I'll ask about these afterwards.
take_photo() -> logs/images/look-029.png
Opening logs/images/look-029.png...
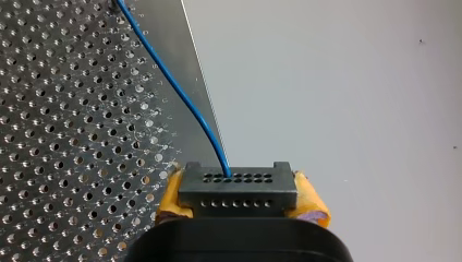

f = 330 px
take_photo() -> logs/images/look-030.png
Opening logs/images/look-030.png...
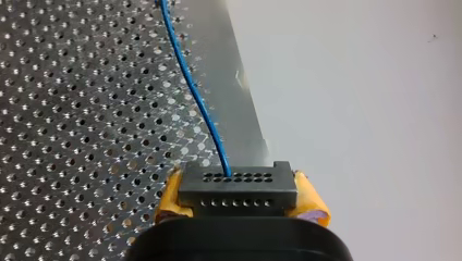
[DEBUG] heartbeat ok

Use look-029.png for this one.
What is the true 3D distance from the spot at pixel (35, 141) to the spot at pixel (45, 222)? That's roughly 84 millimeters.
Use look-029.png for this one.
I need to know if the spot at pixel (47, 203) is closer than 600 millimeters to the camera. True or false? true
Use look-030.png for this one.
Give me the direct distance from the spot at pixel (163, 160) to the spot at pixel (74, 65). Close to 143 millimeters.
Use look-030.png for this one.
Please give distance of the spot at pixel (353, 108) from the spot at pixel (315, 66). Close to 72 millimeters.
